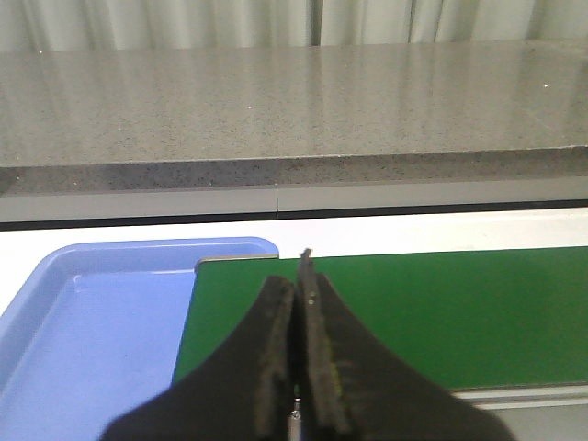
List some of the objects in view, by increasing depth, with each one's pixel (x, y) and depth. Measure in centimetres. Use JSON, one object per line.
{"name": "green board", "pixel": [462, 320], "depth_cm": 35.9}
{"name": "blue plastic tray", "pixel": [94, 333], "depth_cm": 44.6}

